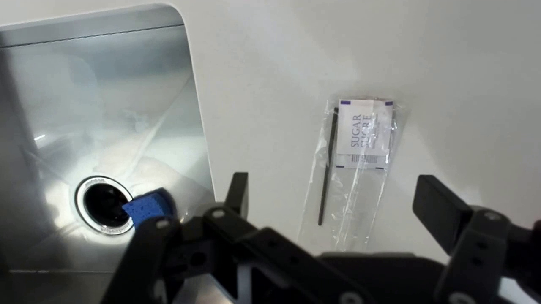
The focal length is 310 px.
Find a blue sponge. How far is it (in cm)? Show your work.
Position in the image: (149, 206)
Edge pixels: (129, 216), (168, 201)
Span in the image = sqrt((168 - 129)**2 + (216 - 201)**2) = 42 px
True span ~ 7.1 cm
Depth = focal length * true span / span in the image = 310 * 7.1 / 42 = 52.4 cm
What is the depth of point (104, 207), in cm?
57.0
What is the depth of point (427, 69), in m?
0.254
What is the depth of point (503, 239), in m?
0.097
